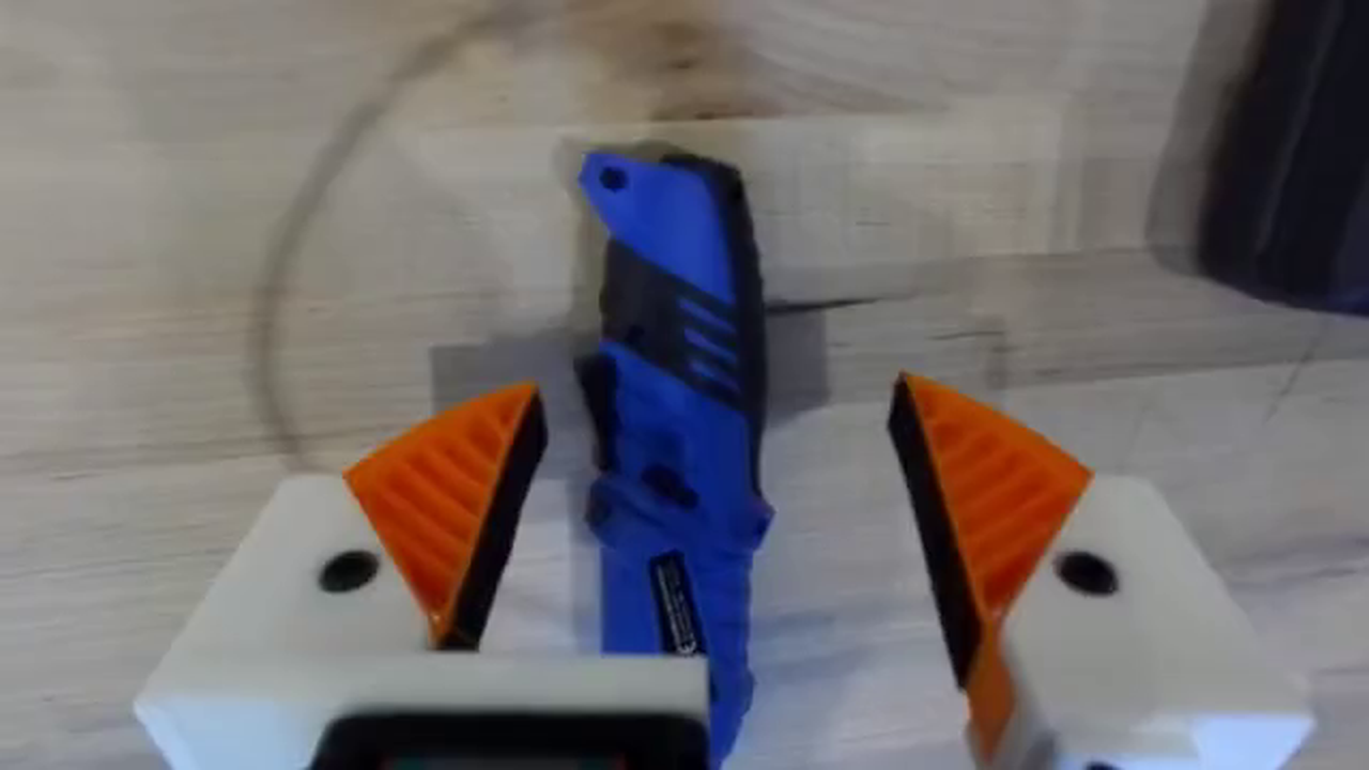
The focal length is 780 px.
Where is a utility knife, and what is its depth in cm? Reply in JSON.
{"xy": [668, 458], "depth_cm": 21.5}
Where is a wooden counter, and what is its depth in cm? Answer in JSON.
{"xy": [195, 238], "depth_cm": 21.8}
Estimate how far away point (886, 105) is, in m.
0.240
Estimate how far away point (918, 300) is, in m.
0.258
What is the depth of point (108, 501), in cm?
23.2
